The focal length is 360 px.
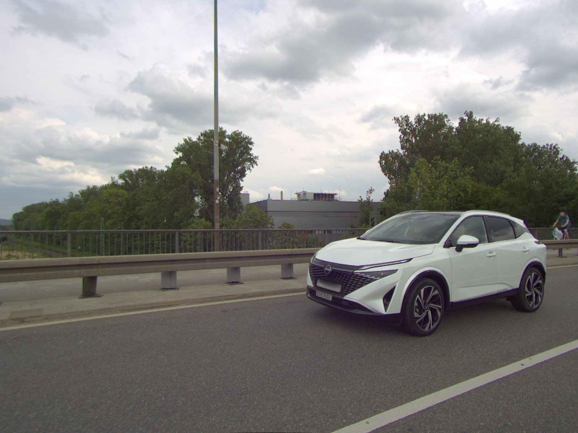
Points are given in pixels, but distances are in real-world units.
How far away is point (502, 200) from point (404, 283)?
54.7 m

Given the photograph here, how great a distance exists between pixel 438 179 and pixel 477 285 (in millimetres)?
54892

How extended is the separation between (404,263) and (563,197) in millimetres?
57147

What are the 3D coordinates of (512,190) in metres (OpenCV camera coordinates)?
(31.46, -3.50, 51.94)

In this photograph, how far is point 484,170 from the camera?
6509 cm

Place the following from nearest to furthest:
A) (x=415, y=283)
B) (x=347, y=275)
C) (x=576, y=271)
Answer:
1. (x=415, y=283)
2. (x=347, y=275)
3. (x=576, y=271)

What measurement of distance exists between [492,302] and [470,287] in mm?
1537

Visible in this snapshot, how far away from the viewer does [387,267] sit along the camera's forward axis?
486 cm

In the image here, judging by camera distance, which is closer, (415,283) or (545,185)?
(415,283)

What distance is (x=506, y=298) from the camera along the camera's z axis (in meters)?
6.55

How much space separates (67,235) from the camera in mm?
7903

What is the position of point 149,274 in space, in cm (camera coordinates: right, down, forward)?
(-308, 124, 770)

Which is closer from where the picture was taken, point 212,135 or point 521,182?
point 212,135

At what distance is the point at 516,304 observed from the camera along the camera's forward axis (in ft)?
20.4

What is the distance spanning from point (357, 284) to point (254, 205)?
194 feet

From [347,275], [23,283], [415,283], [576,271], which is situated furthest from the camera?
[576,271]

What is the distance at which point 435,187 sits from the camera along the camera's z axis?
49.2 meters

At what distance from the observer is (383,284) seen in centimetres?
478

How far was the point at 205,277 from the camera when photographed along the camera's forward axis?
7.36m

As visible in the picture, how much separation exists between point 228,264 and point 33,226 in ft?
14.6

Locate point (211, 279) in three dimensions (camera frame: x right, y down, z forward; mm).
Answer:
(-1591, 1238, 7244)

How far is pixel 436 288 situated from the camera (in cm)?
474

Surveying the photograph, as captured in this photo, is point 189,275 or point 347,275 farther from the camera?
point 189,275
